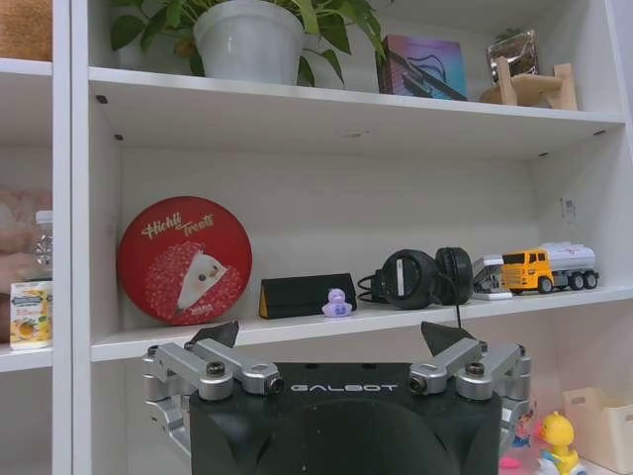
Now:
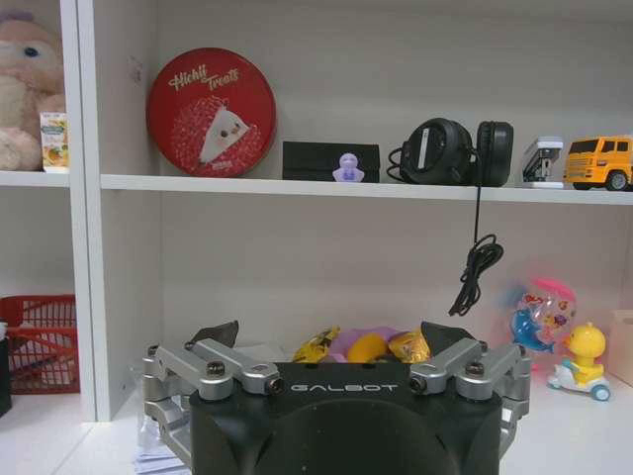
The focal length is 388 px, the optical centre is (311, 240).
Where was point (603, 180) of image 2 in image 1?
[536, 286]
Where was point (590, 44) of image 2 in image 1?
[488, 175]
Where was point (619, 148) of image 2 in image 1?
[540, 259]
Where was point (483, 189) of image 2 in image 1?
[460, 309]
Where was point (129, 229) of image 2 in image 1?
[106, 398]
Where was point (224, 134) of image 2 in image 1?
[202, 277]
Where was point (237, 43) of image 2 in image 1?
[203, 187]
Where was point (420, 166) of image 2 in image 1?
[401, 294]
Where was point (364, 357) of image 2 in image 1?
out of view
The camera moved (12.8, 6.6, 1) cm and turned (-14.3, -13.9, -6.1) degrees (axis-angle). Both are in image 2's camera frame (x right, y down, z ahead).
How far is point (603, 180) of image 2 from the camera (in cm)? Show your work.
In image 1: (536, 286)
Lens distortion: small
Corrected for the turn = (536, 286) rotated by (14.3, 13.9, 6.1) degrees = (681, 222)
Disparity in x = 681 - 603 = 78 px
Pixels from centre = 681 - 311 = 370 px
Depth = (focal length * move right - pixels from centre * move ahead) / disparity = (388 * 12.8 - 370 * 1) / 78 = (4966.4 - 370) / 78 = 4596.4 / 78 = 58.9 cm
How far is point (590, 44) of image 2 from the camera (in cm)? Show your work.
In image 1: (488, 175)
Lens distortion: small
Corrected for the turn = (488, 175) rotated by (14.3, 13.9, 6.1) degrees = (654, 78)
Disparity in x = 654 - 590 = 64 px
Pixels from centre = 654 - 311 = 343 px
Depth = (focal length * move right - pixels from centre * move ahead) / disparity = (388 * 12.8 - 343 * 1) / 64 = (4966.4 - 343) / 64 = 4623.4 / 64 = 72.2 cm
